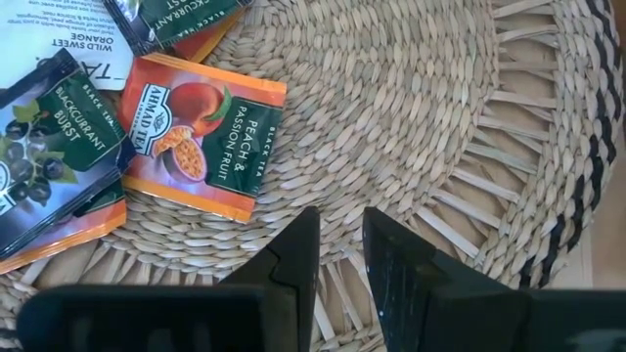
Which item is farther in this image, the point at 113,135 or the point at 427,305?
the point at 113,135

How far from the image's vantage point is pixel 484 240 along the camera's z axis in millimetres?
145

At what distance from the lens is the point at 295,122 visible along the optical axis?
0.506 feet

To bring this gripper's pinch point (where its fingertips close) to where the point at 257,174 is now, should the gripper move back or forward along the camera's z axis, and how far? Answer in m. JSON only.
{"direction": "forward", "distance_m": 0.033}

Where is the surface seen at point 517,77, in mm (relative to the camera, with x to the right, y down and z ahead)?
(106, -51, 163)

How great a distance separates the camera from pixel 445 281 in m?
0.062

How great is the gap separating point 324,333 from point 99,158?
0.123 meters

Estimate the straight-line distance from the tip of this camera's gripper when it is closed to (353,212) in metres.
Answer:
0.038

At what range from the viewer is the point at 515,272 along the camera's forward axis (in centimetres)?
14.0

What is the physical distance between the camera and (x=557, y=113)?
0.158 m

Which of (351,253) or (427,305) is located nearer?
(427,305)

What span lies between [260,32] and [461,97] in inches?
4.20

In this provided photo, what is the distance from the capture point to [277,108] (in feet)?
0.487

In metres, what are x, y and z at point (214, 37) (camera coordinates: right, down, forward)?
(-0.048, -0.068, 0.156)

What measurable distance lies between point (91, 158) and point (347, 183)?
0.114 meters

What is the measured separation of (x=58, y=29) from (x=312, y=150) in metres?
0.136

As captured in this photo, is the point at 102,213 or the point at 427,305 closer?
the point at 427,305

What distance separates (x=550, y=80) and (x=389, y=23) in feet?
0.290

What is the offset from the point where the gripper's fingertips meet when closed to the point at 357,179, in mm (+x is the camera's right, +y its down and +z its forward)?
(10, -17, 40)

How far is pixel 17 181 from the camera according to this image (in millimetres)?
134

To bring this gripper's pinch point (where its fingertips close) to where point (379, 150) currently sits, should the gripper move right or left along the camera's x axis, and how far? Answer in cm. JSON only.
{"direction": "right", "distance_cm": 2.1}

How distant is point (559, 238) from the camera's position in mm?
143

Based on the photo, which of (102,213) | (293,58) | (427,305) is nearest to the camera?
(427,305)

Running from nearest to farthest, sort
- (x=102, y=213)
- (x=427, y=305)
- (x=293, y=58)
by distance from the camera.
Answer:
(x=427, y=305) → (x=102, y=213) → (x=293, y=58)

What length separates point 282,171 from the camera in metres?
0.149

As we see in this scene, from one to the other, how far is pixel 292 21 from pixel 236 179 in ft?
0.289

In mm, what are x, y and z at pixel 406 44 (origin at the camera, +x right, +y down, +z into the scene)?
(48, -67, 163)
